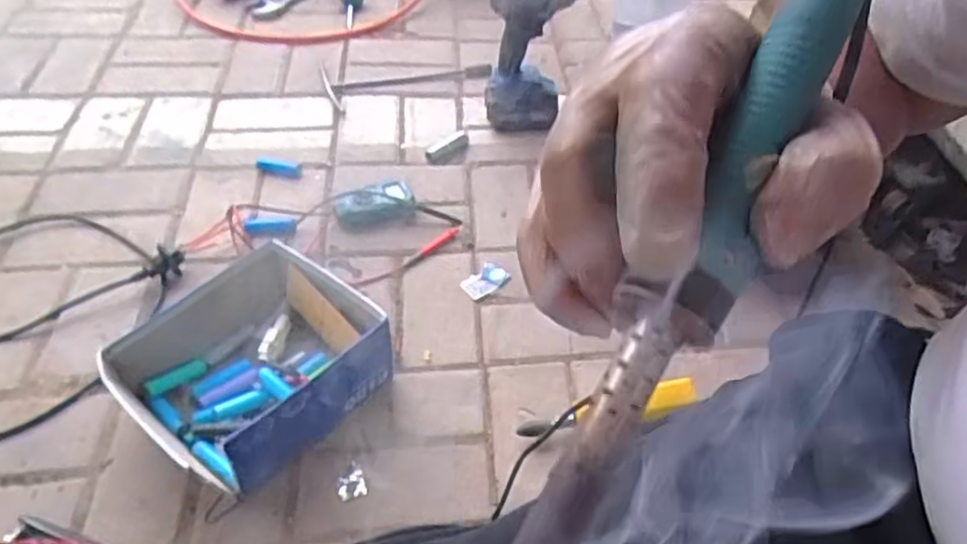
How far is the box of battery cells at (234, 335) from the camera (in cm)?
74.3
